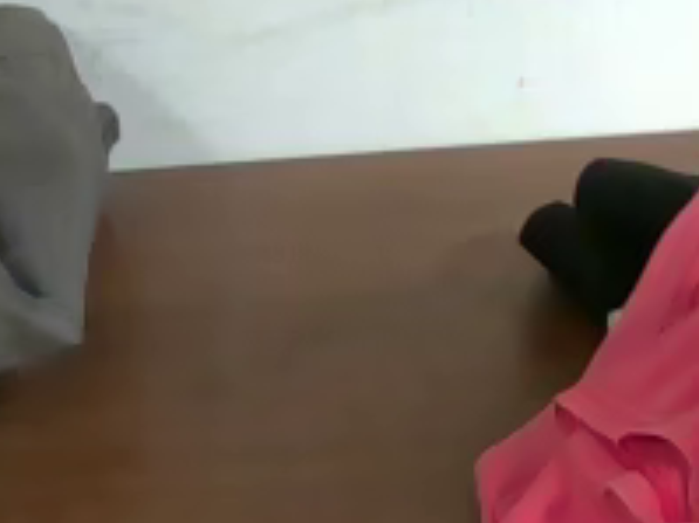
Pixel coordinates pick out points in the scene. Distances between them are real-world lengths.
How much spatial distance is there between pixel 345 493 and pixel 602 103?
1.085 ft

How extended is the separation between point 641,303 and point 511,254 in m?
0.138

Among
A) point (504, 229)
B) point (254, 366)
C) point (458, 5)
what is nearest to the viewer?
point (254, 366)

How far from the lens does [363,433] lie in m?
0.406

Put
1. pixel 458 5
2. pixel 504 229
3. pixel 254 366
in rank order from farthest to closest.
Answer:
pixel 458 5 > pixel 504 229 > pixel 254 366

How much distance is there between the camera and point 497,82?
0.622 meters

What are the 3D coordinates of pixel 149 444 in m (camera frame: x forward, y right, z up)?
(0.403, -0.073, -0.066)

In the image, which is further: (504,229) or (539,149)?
(539,149)

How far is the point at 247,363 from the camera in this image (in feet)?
1.476

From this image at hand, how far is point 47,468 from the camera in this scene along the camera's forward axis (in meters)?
0.391

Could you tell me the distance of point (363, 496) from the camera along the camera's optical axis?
1.235 ft

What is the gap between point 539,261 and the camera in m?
0.508

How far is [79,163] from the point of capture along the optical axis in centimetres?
46.1

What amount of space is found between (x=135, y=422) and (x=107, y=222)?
175 mm

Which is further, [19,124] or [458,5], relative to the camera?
[458,5]

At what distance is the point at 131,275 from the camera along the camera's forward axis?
515 millimetres

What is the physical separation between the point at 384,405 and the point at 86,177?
0.503 ft

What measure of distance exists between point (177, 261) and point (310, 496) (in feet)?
0.600

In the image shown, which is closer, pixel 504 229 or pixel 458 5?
pixel 504 229

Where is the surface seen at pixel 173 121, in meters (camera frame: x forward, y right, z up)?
(0.617, -0.097, 0.076)

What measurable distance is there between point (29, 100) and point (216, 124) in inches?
6.16

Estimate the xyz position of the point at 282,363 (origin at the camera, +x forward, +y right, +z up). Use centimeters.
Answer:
(45.0, -2.7, -4.1)

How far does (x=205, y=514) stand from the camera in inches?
14.56
